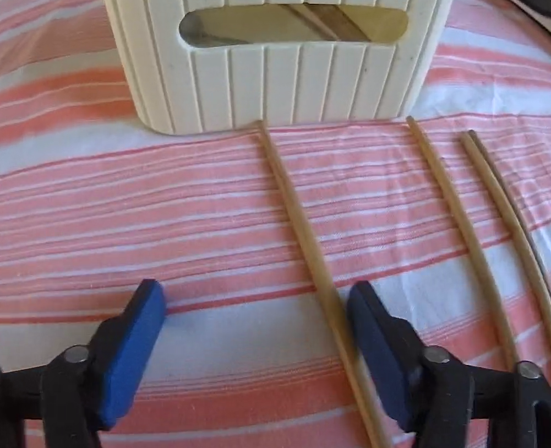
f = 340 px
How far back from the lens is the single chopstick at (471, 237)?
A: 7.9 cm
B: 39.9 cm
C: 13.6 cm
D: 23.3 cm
C
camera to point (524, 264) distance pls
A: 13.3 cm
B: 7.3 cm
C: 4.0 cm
A
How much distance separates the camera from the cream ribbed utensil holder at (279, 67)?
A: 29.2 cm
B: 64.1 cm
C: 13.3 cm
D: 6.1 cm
C
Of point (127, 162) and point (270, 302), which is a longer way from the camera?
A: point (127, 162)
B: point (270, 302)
A
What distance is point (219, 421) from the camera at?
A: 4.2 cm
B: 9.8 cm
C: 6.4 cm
B
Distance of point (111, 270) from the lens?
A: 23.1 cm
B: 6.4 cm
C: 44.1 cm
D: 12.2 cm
D
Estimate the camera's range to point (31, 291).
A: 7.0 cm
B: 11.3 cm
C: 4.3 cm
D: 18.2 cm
B
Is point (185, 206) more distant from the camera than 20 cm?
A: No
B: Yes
A
